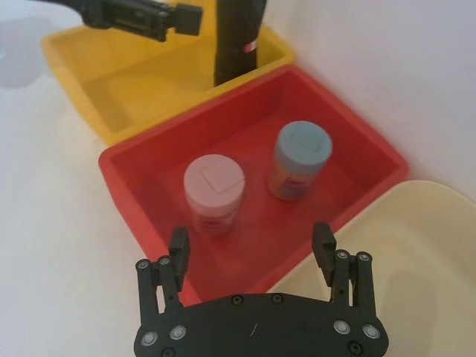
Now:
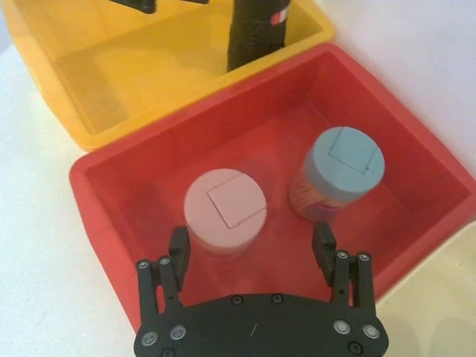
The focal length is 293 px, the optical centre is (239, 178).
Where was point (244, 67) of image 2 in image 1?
[227, 83]
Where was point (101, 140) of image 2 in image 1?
[121, 137]
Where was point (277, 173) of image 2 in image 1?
[257, 166]
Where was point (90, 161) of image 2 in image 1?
[113, 151]
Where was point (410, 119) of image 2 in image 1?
[353, 116]
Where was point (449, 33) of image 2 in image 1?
[370, 53]
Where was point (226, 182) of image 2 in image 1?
[215, 160]
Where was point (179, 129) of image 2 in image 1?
[179, 129]
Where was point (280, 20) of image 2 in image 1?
[252, 48]
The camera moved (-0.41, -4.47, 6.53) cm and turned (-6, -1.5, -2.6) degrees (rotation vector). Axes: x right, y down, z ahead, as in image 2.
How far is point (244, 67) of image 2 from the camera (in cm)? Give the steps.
Same point in image 1: (227, 83)
Lens distortion: small
Without the rotation = (227, 83) rotated by (6, 1.5, 2.6) degrees = (240, 48)
Disparity in y = 48 - 67 = -19 px
Pixels from centre = 48 - 178 = -130 px
Depth = (focal length * move down - pixels from centre * move ahead) / disparity = (293 * (-4.47) - (-130) * 6.53) / (-19) = (-1309.71 - (-848.9)) / (-19) = -460.81 / (-19) = 24.3 cm
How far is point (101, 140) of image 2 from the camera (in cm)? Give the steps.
Same point in image 1: (121, 137)
Lens distortion: small
Without the rotation = (121, 137) rotated by (6, 1.5, 2.6) degrees = (130, 100)
Disparity in y = 100 - 140 = -40 px
Pixels from centre = 100 - 178 = -78 px
Depth = (focal length * move down - pixels from centre * move ahead) / disparity = (293 * (-4.47) - (-78) * 6.53) / (-40) = (-1309.71 - (-509.34)) / (-40) = -800.37 / (-40) = 20.0 cm
